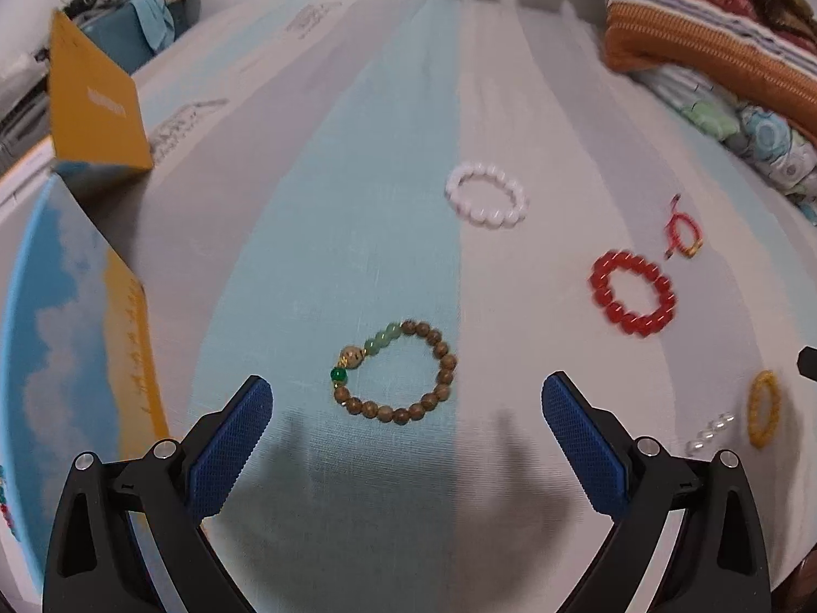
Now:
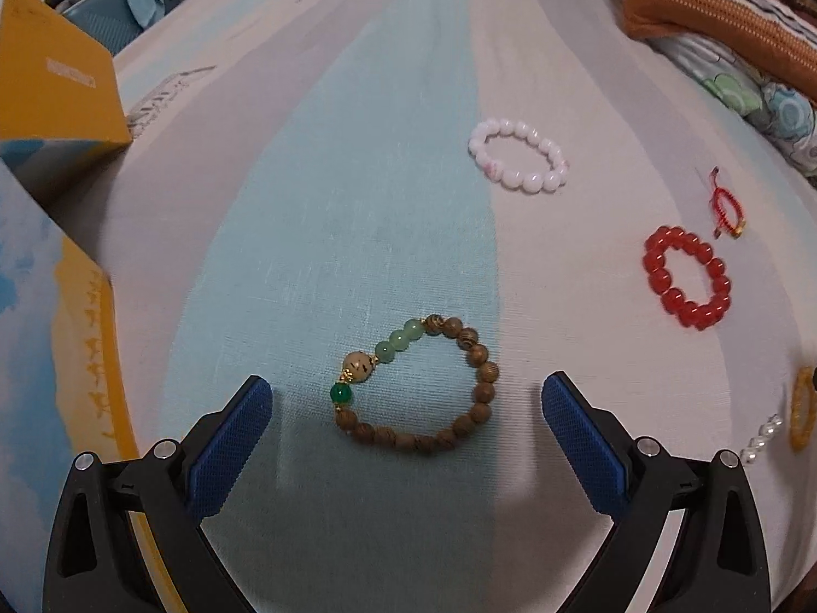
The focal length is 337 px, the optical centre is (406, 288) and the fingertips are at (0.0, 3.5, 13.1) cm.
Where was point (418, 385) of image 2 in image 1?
[396, 372]
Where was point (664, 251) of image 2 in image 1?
[609, 271]
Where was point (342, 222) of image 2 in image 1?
[340, 249]
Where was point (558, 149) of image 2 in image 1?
[521, 188]
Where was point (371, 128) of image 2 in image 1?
[366, 170]
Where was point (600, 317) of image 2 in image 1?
[545, 325]
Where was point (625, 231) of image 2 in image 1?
[576, 255]
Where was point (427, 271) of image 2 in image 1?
[407, 288]
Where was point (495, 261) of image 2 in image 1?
[459, 282]
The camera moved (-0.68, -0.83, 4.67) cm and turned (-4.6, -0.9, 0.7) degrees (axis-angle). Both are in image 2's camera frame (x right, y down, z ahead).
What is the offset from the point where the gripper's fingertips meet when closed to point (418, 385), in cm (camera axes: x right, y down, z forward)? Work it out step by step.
Same point in image 1: (396, 372)
Lens distortion: small
Corrected for the turn = (396, 372) rotated by (4.6, 0.9, -0.7) degrees = (402, 344)
Shift in y = 344 - 385 = -41 px
Pixels from centre = 344 - 288 = 56 px
Depth = (focal length × move down - pixels from centre × move ahead) / shift = (337 × (-0.83) - 56 × 4.67) / (-41) = (-279.71 - 261.52) / (-41) = -541.23 / (-41) = 13.2 cm
Right of the camera = (x - centre x) × depth / focal length = (418 - 406) × 13.2 / 337 = 0.5 cm
Down from the camera = (y - centre y) × depth / focal length = (385 - 288) × 13.2 / 337 = 3.8 cm
From the fingertips = (right, down, depth) - fingertips = (0.5, 3.8, 13.2) - (0.0, 3.5, 13.1) = (0.5, 0.3, 0.1) cm
Between the fingers? yes
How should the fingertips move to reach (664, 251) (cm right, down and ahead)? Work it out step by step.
Same point in image 1: (609, 271)
Lens distortion: too large to triangulate
Depth ≈ 16.2 cm
Right of the camera ≈ 15.9 cm
Down from the camera ≈ -2.3 cm
From the fingertips = (right, down, depth) - fingertips = (15.9, -2.3, 16.2) - (0.0, 3.5, 13.1) = (15.9, -5.8, 3.1) cm
Between the fingers? no
